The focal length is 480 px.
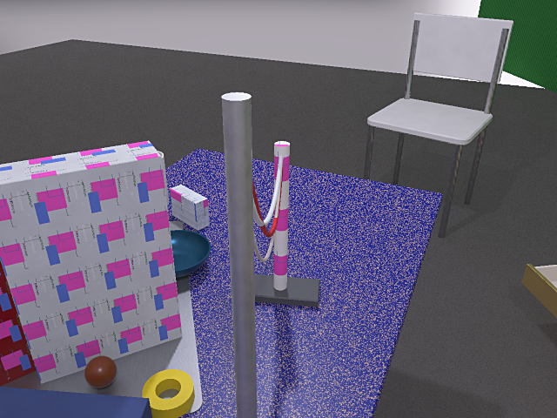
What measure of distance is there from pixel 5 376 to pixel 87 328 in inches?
4.86

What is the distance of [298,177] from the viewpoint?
47.53 inches

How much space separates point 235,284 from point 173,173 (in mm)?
849

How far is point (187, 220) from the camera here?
996mm

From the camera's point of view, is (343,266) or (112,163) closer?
(112,163)

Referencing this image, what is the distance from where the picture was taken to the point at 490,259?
1.975 m

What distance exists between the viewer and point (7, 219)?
525 millimetres

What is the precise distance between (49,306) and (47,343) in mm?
57

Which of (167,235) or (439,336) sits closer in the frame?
(167,235)

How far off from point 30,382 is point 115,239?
0.766 feet

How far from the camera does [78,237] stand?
572 millimetres

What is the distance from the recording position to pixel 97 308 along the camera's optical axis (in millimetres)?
626

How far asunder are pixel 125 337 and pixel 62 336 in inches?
3.25

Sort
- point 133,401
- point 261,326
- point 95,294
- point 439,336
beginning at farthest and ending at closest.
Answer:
point 439,336, point 261,326, point 95,294, point 133,401

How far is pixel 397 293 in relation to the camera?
809mm

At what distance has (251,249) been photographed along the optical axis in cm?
40.2

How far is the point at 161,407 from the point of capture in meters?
0.584

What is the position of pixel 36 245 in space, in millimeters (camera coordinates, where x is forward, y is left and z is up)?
(552, 276, -41)

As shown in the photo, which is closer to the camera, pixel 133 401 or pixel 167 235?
pixel 133 401

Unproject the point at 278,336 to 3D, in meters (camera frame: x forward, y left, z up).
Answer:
(0.720, 0.001, -0.189)

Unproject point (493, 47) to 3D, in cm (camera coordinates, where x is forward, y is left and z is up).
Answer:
(205.3, -91.3, 68.4)

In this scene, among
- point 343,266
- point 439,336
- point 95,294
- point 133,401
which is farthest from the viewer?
point 439,336

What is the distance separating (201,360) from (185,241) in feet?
0.927
